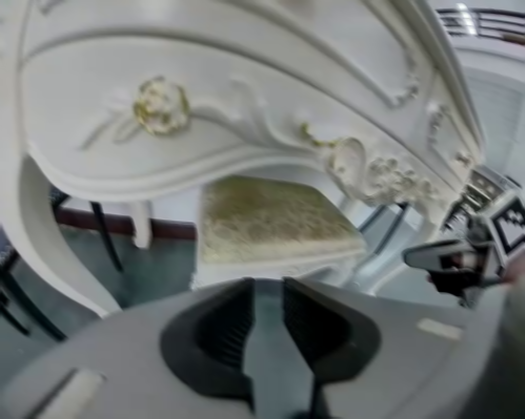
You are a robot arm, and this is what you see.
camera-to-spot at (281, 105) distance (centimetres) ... 8
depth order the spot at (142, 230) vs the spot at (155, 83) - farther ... spot at (142, 230)
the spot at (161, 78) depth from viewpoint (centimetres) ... 5
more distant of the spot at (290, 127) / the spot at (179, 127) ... spot at (290, 127)
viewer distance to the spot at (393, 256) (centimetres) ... 104
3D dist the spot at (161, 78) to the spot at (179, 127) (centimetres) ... 3
